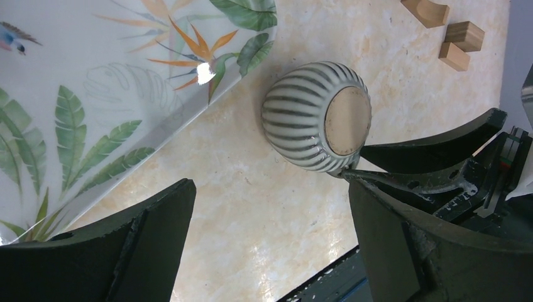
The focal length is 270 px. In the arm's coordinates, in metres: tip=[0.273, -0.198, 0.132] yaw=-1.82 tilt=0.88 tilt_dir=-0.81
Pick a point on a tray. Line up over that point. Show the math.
Tray: at (119, 67)
Spot straight below the gripper: (201, 154)
Gap right in the image ≈ -0.061 m
Gap up in the image ≈ 0.071 m
Image right, in the arm's axes = (cos(yaw), sin(yaw)) = (cos(-1.82), sin(-1.82)) = (-0.247, -0.969)
Image up, in the arm's axes = (-sin(yaw), cos(yaw)) = (0.969, -0.247)
Move = gap right · image right + gap up · image up = -0.061 · (-0.247, -0.969) + 0.071 · (0.969, -0.247) = (0.084, 0.042) m
Target = tip + move = (0.273, -0.198) + (0.084, 0.042) = (0.357, -0.156) m
Distance to move = √(0.084² + 0.042²) = 0.094 m
Lined up before moving (within 0.02 m)? 0.094 ≥ 0.02, so no
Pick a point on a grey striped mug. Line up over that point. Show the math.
Grey striped mug: at (315, 110)
Spot straight below the gripper: (201, 154)
Gap right in the image ≈ 0.070 m
Gap up in the image ≈ 0.041 m
Image right, in the arm's axes = (cos(yaw), sin(yaw)) = (cos(-1.82), sin(-1.82)) = (-0.247, -0.969)
Image up, in the arm's axes = (-sin(yaw), cos(yaw)) = (0.969, -0.247)
Move = gap right · image right + gap up · image up = 0.070 · (-0.247, -0.969) + 0.041 · (0.969, -0.247) = (0.022, -0.078) m
Target = tip + move = (0.273, -0.198) + (0.022, -0.078) = (0.295, -0.276) m
Distance to move = √(0.022² + (-0.078)²) = 0.081 m
Lined up before moving (within 0.02 m)? 0.081 ≥ 0.02, so no
